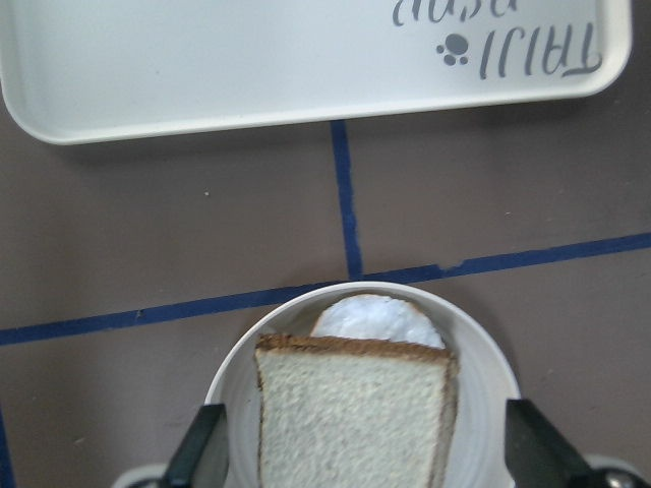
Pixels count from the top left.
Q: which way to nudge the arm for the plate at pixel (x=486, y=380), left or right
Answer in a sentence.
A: The plate at pixel (x=486, y=380) is positioned to the gripper's right.
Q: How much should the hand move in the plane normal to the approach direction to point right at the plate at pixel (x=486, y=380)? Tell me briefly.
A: Shift 8.8 centimetres right and 4.4 centimetres down.
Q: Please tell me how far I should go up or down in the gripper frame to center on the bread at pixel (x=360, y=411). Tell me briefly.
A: It's 4.9 centimetres down in the gripper's frame.
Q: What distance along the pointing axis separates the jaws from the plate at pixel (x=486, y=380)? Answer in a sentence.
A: The fingertips would come level with the plate at pixel (x=486, y=380) after a forward move of 13.6 centimetres.
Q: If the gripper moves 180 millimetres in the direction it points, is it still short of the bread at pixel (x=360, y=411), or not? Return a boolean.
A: false
